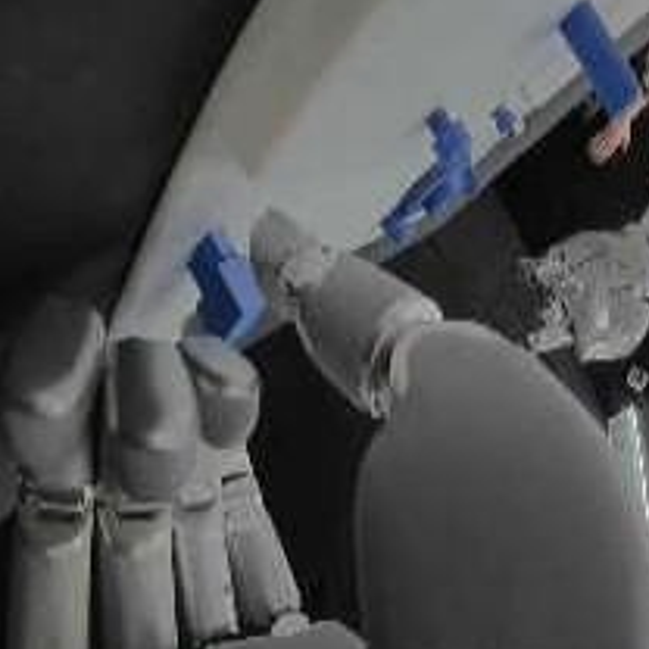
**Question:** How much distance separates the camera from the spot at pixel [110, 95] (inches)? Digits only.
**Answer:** 2.5

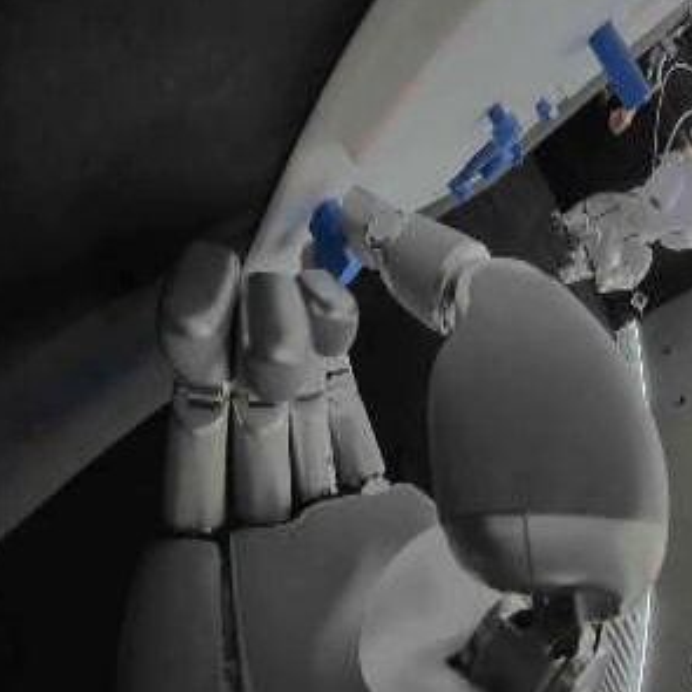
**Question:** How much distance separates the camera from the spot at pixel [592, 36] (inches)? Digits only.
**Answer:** 3.4

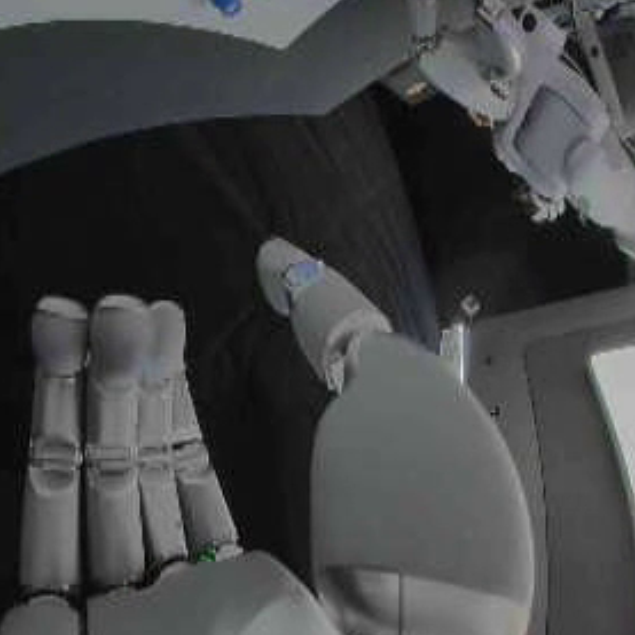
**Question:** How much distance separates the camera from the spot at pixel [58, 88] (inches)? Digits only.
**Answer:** 6.3

